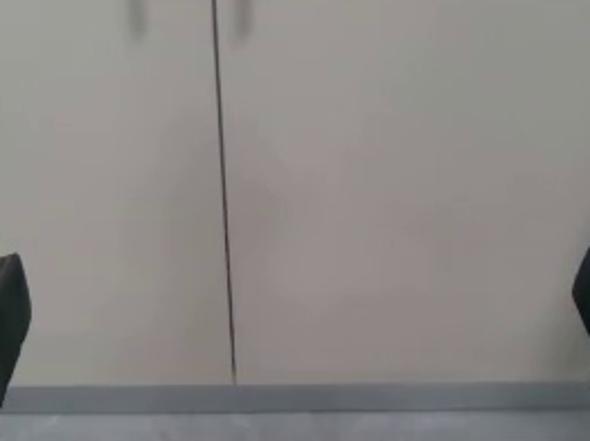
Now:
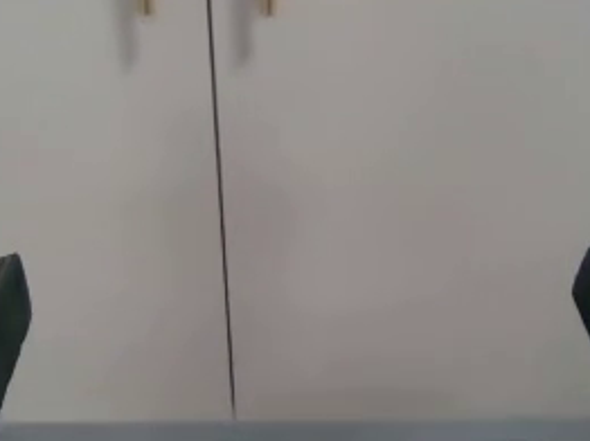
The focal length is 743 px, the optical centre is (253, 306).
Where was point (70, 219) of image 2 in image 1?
[81, 186]
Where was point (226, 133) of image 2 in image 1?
[228, 103]
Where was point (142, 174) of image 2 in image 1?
[150, 142]
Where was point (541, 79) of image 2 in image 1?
[524, 52]
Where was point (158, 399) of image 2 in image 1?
[163, 364]
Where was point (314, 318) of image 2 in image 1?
[311, 284]
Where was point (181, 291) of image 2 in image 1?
[185, 257]
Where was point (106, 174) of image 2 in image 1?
[116, 142]
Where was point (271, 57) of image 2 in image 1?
[271, 30]
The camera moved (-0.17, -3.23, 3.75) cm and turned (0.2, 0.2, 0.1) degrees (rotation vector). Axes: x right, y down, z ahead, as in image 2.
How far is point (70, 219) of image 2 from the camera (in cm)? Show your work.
Same point in image 1: (81, 186)
Lens distortion: small
Without the rotation = (81, 186) rotated by (-0.2, -0.2, -0.1) degrees = (78, 189)
Shift in y = 189 - 219 = -30 px
Pixels from centre = 189 - 306 = -117 px
Depth = (focal length · move down - pixels from centre · move ahead) / shift = (743 · (-3.23) - (-117) · 3.75) / (-30) = (-2399.89 - (-438.75)) / (-30) = -1961.14 / (-30) = 65.4 cm
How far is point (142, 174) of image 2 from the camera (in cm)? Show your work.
Same point in image 1: (150, 142)
Lens distortion: small
Without the rotation = (150, 142) rotated by (-0.2, -0.2, -0.1) degrees = (147, 145)
Shift in y = 145 - 174 = -29 px
Pixels from centre = 145 - 306 = -161 px
Depth = (focal length · move down - pixels from centre · move ahead) / shift = (743 · (-3.23) - (-161) · 3.75) / (-29) = (-2399.89 - (-603.75)) / (-29) = -1796.14 / (-29) = 61.9 cm
